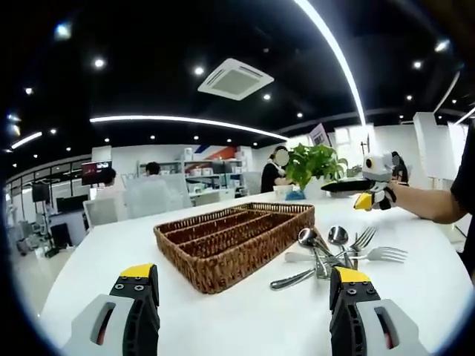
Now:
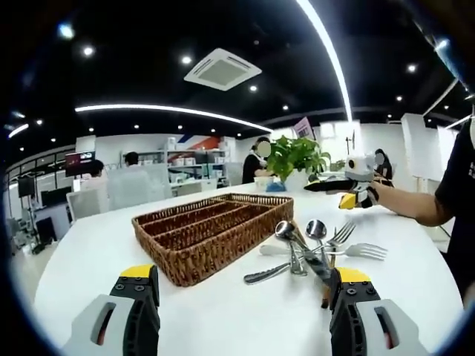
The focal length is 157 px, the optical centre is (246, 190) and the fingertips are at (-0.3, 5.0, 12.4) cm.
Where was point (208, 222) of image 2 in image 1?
[232, 230]
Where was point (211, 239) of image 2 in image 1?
[238, 247]
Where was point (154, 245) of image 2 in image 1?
[180, 253]
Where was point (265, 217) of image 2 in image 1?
[288, 225]
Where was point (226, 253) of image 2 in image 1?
[252, 260]
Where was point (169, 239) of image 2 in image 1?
[194, 248]
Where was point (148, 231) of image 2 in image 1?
[171, 240]
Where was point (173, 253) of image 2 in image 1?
[200, 261]
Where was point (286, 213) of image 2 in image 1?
[308, 220]
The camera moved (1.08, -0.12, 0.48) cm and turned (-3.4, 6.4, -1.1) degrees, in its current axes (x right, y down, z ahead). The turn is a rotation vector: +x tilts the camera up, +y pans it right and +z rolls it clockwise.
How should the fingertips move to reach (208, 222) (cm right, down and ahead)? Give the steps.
Match in image 1: (232, 230)
Lens distortion: small
Without the rotation = (232, 230) rotated by (3.4, -6.4, 1.1) degrees = (214, 220)
Disparity in x = 214 - 208 = 6 px, too small to triangulate
Depth ~ 28.8 cm
Right of the camera ~ -7.2 cm
Down from the camera ~ 5.9 cm
From the fingertips = (right, down, depth) - fingertips = (-7.2, 5.9, 28.8) - (-0.3, 5.0, 12.4) = (-6.9, 0.9, 16.4) cm
Is that point where the fingertips would close? no
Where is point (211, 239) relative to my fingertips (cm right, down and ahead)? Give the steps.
Match in image 1: (238, 247)
Lens distortion: small
Without the rotation = (238, 247) rotated by (3.4, -6.4, 1.1) degrees = (220, 237)
Disparity in x = 220 - 211 = 9 px, too small to triangulate
Depth ~ 18.7 cm
Right of the camera ~ -4.4 cm
Down from the camera ~ 6.1 cm
From the fingertips = (right, down, depth) - fingertips = (-4.4, 6.1, 18.7) - (-0.3, 5.0, 12.4) = (-4.1, 1.1, 6.3) cm
Is that point where the fingertips would close? no
